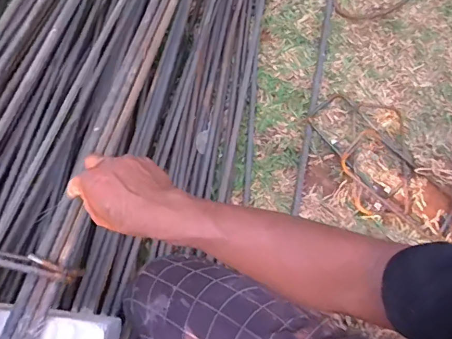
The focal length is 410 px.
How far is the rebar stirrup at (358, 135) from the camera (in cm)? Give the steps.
Opposite edges: (321, 103), (404, 186)
Real size: about 26.7 cm
Size in the image = sqrt((404 - 321)^2 + (186 - 103)^2) = 117 px
Distance from the camera = focal length * real size / size in the image = 410 * 26.7 / 117 = 93.6 cm
